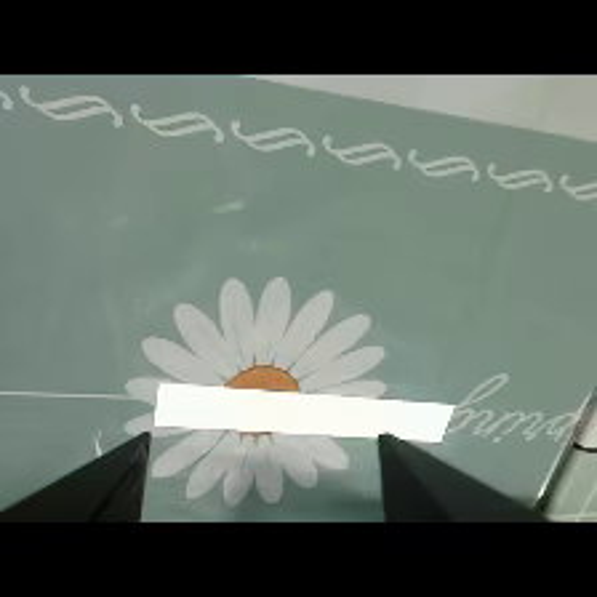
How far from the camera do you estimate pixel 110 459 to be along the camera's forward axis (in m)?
0.17

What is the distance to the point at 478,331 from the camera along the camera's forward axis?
28.4 centimetres

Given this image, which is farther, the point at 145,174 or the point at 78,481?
the point at 145,174

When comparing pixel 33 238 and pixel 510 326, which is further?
pixel 510 326

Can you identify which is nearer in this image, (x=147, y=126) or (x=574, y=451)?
(x=147, y=126)

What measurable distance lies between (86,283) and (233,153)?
0.07m

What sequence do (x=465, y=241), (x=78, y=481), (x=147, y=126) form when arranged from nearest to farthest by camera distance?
(x=78, y=481) < (x=147, y=126) < (x=465, y=241)

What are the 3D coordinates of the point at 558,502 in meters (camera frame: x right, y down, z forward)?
(0.171, 0.097, 0.352)

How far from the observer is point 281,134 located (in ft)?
0.73

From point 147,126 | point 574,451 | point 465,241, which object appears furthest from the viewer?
point 574,451

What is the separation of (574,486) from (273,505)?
176 millimetres

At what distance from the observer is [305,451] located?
0.974ft

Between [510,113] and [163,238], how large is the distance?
14.2cm

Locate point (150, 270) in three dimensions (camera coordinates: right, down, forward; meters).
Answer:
(-0.042, -0.025, 0.239)

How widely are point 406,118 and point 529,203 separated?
0.07 meters

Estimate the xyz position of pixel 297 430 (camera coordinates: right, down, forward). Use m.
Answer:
(0.018, 0.046, 0.290)

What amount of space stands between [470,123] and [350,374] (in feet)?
0.38

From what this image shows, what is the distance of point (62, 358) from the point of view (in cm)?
25.0

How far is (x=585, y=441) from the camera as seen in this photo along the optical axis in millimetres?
333

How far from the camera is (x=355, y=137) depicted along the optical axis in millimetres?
230

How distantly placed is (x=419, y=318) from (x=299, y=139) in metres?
0.10

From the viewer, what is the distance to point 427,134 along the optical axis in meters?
0.23

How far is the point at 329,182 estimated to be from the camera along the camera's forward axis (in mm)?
236
